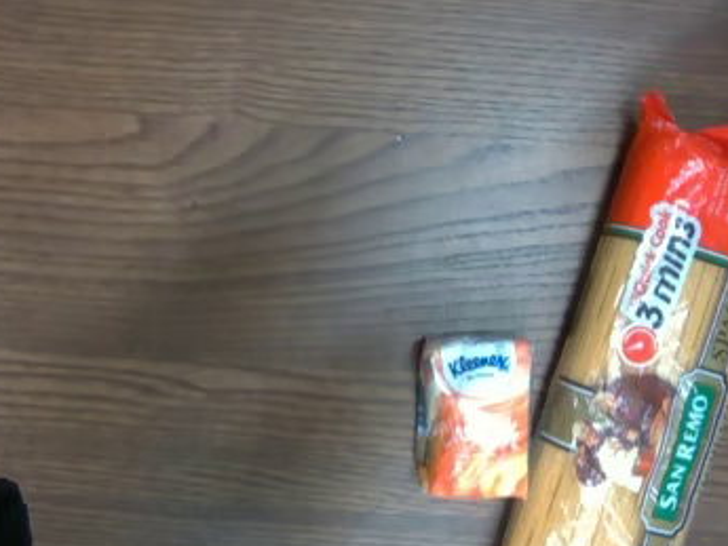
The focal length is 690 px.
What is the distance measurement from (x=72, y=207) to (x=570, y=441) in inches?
10.69

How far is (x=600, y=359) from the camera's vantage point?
0.319 m

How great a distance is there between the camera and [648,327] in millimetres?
313

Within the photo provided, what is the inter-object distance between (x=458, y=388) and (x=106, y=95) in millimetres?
228

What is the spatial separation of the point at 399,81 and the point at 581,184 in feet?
0.348

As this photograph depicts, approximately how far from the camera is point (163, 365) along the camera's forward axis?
351 millimetres

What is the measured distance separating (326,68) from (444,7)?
0.067 meters

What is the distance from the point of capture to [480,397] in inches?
12.54

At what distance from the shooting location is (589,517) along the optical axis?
316 mm

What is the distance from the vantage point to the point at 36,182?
0.350 m

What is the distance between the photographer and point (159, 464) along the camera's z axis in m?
0.352

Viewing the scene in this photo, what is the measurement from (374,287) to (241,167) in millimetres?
91

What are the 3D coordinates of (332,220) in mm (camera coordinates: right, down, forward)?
(-16, -27, 348)

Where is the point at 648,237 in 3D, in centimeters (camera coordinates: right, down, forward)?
(13.2, -1.7, 31.3)

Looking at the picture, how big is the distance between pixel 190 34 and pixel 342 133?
9.1 centimetres

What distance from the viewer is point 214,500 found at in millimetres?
352

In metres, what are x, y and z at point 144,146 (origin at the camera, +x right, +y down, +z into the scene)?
(-0.111, -0.064, 0.349)

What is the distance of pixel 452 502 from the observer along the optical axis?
13.79 inches
